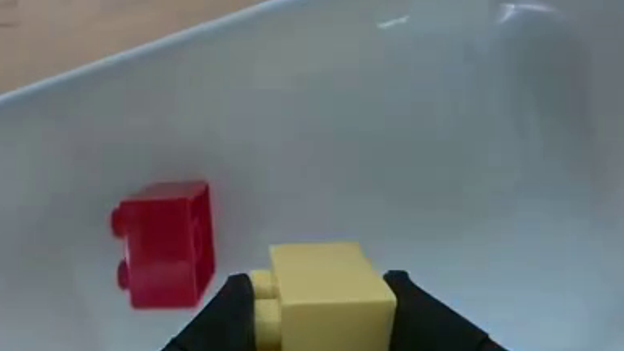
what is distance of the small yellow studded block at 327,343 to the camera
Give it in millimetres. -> About 84 mm
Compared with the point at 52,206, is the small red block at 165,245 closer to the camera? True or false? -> True
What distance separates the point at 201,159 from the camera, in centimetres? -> About 17.2 cm
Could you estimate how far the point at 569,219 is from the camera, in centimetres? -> About 17.8 cm
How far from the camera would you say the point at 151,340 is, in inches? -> About 7.0 in
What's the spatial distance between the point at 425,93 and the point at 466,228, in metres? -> About 0.047 m
